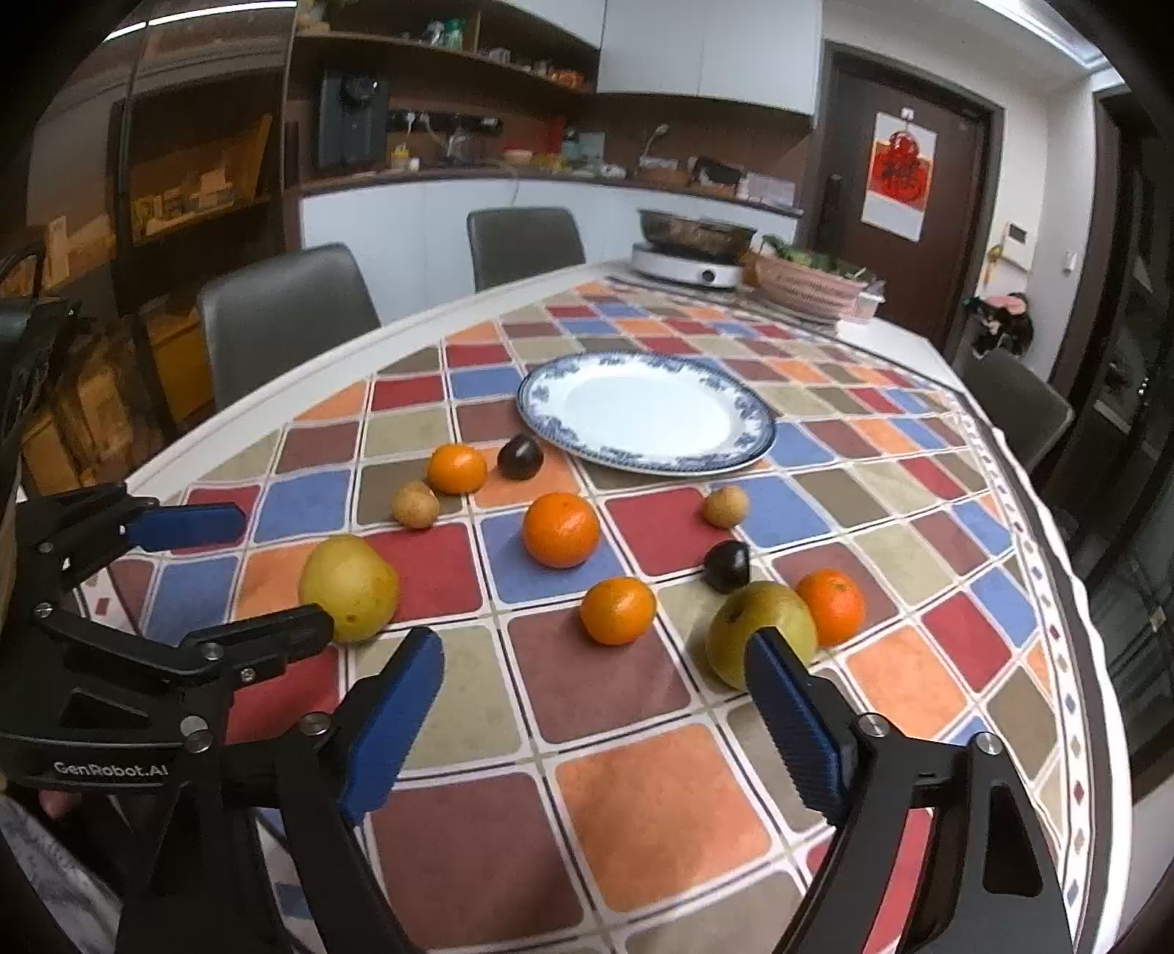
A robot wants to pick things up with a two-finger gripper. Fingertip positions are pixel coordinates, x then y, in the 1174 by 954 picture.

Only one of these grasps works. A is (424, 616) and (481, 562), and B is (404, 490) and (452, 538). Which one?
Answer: B

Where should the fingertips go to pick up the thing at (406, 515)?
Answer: [[378, 527], [456, 508]]

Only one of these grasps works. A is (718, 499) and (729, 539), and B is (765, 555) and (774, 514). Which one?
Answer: A

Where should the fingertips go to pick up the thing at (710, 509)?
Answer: [[687, 514], [759, 523]]

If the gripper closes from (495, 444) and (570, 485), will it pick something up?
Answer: Yes

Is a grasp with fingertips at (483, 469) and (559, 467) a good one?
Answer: No

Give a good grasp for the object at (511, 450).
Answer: [[496, 448], [556, 487]]

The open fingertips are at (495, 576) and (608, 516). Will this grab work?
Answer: Yes

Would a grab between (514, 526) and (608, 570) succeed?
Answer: Yes

